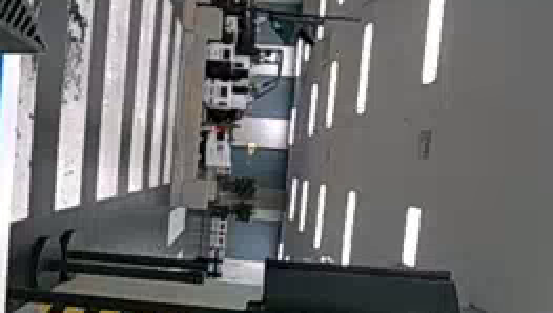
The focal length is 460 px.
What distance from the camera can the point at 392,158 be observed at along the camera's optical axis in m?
5.181

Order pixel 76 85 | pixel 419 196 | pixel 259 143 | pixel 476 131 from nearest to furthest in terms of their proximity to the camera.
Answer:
pixel 76 85 < pixel 476 131 < pixel 419 196 < pixel 259 143

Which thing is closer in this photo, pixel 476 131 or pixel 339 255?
pixel 476 131

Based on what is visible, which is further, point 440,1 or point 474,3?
point 440,1

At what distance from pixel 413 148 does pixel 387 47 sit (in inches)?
64.72

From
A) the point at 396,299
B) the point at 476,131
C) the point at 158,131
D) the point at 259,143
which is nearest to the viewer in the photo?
the point at 396,299

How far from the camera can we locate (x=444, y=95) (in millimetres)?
4026

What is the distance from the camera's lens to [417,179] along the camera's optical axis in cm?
442.2

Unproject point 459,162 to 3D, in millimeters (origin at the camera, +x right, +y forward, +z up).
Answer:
(1355, 3650, -57)

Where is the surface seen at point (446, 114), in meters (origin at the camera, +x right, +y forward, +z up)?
(1.359, 3.956, 0.332)

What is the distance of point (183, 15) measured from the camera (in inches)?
240.58

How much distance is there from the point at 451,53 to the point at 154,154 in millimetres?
3008

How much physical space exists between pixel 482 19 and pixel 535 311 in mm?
2046

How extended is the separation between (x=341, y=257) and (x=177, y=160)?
9.183ft

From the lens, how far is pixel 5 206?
1.674 feet

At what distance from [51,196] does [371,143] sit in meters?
4.408

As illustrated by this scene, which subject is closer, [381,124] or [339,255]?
[381,124]

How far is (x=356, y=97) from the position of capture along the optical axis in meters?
6.987

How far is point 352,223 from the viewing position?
21.471 ft

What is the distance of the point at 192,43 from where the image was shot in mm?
6636

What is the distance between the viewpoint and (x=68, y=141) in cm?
250.8

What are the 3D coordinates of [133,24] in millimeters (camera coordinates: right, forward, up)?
(-1200, 3762, 1111)

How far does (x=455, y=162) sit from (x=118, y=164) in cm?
264.2
